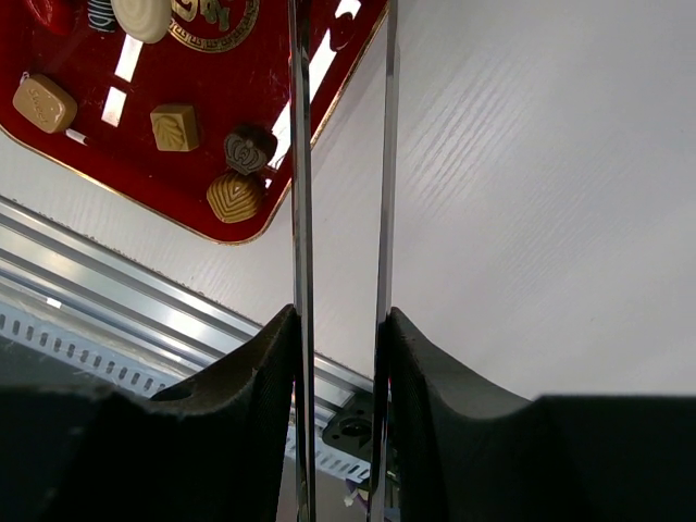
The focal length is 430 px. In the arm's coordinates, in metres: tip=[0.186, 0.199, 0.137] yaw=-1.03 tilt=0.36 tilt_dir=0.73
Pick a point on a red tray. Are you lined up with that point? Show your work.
Red tray: pixel (235, 87)
Where the gripper would land: (359, 187)
Error right in the image ≈ -0.068 m
Error up in the image ≈ 0.056 m
Image right, in the arm's axes = (cos(yaw), sin(yaw)) = (cos(-1.03), sin(-1.03)) = (0.515, -0.857)
Image up, in the arm's axes = (-sin(yaw), cos(yaw)) = (0.857, 0.515)
Move = error right × image right + error up × image up = -0.068 × (0.515, -0.857) + 0.056 × (0.857, 0.515) = (0.013, 0.087) m
Goal = tip + move = (0.186, 0.199) + (0.013, 0.087) = (0.199, 0.286) m
Distance to move = √(0.013² + 0.087²) = 0.088 m
Lined up (within 0.02 m)? 0.088 ≥ 0.02, so no
